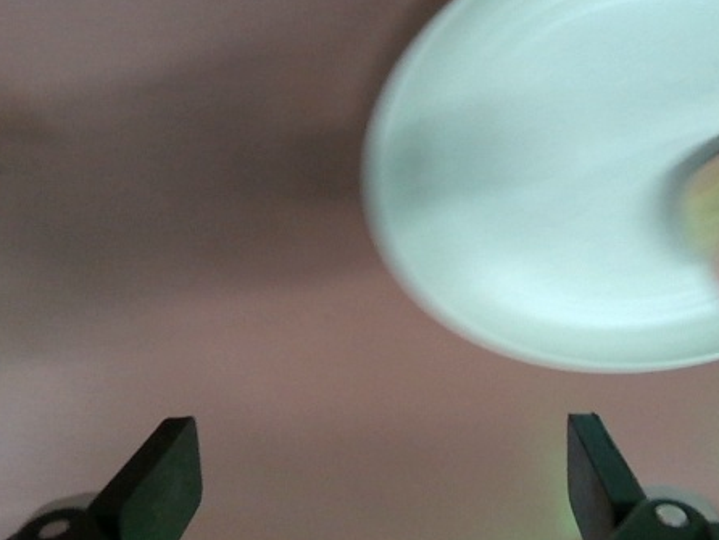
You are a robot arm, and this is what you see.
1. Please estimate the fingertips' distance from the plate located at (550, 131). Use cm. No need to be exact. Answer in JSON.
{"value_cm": 14}
